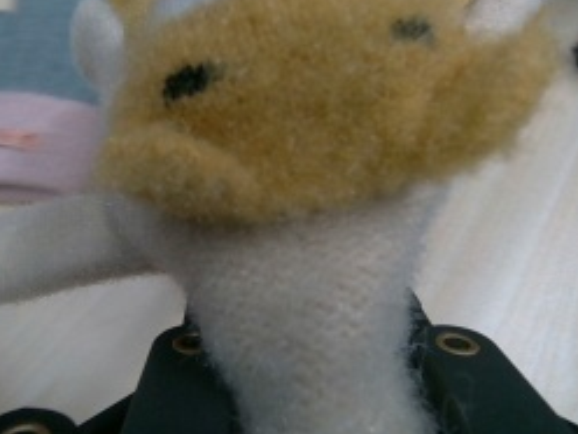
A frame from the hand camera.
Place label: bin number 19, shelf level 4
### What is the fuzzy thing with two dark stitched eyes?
It is a soft toy or puppet.

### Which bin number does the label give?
Bin number 19

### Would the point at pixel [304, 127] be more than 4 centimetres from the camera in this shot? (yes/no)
yes

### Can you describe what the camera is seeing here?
A fuzzy soft toy with a tan face and a pale knitted-looking body fills most of the view, close to the camera. Dark gripper parts with brass-coloured rings show along the bottom edge. Behind the toy is a pale surface, with some pink and blue at the upper left.

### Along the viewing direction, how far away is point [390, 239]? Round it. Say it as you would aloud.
seven centimetres

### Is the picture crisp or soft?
It is rather soft and blurry, especially in the background.

